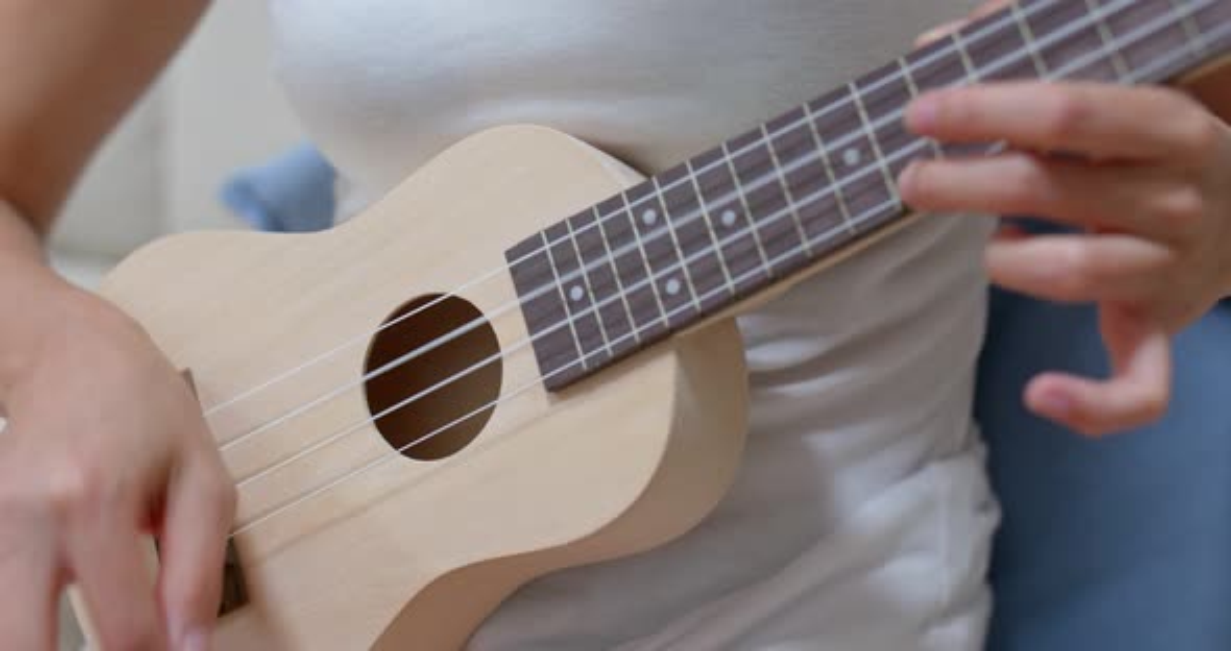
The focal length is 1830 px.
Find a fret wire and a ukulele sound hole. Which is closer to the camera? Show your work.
Fret wire: at (564, 297), depth ~ 54.1 cm
Ukulele sound hole: at (432, 376), depth ~ 60.3 cm
Depths: 54.1 < 60.3
Answer: fret wire
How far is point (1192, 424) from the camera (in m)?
0.67
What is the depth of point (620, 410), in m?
0.54
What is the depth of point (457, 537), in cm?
56.1
